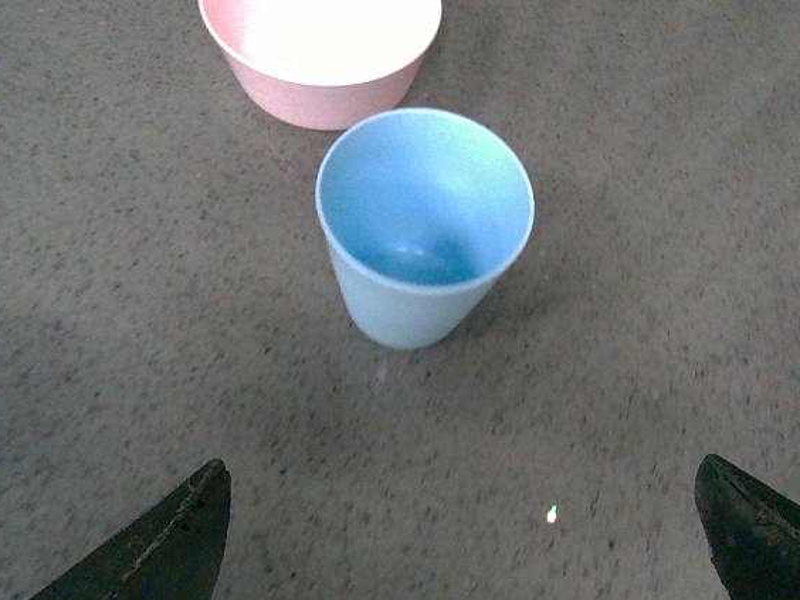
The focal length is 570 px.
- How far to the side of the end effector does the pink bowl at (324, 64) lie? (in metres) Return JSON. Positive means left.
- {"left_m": 0.063}
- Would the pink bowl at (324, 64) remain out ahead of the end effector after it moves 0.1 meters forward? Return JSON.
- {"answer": true}
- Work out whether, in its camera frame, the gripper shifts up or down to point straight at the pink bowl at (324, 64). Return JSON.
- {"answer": "up"}
